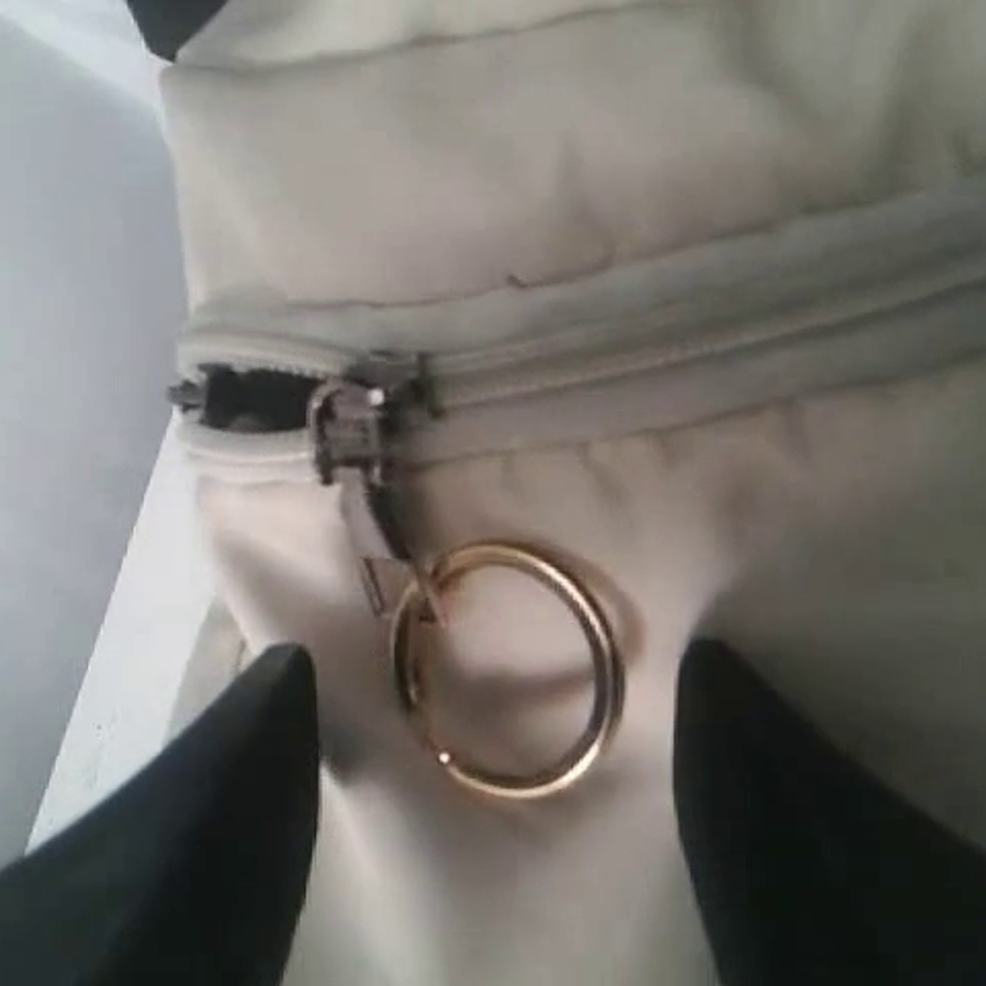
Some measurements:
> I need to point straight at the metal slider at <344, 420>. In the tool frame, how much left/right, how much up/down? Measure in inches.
0.7 in to the left, then 1.3 in up
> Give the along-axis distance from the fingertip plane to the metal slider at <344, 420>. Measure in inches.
0.4 in
